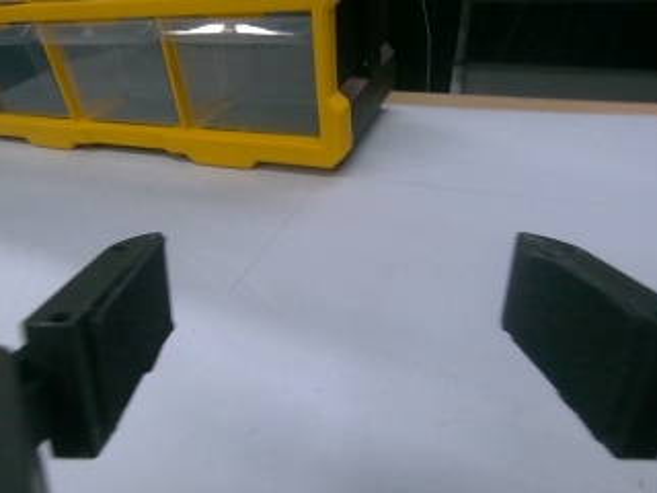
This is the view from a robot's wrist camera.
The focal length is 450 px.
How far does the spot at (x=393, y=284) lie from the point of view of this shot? 8.9 inches
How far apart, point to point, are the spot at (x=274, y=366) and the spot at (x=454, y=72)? 63.1 inches
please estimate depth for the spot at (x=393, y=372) 7.2 inches
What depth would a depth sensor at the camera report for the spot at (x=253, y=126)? 12.9 inches
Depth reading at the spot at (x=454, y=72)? 62.1 inches
